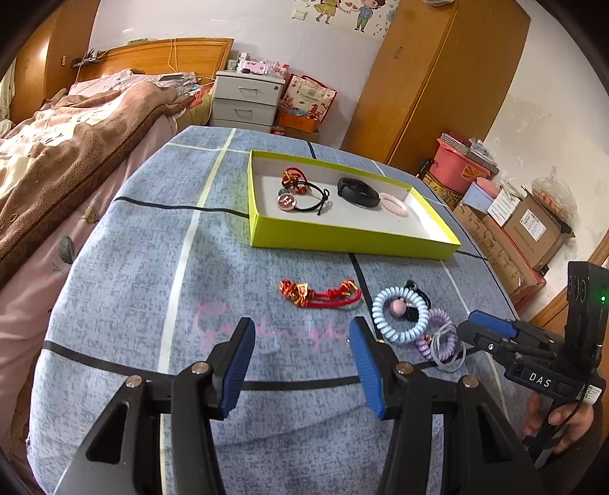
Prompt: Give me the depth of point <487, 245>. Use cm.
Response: 61.8 cm

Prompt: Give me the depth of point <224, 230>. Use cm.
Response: 20.4 cm

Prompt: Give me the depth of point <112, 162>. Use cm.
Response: 38.3 cm

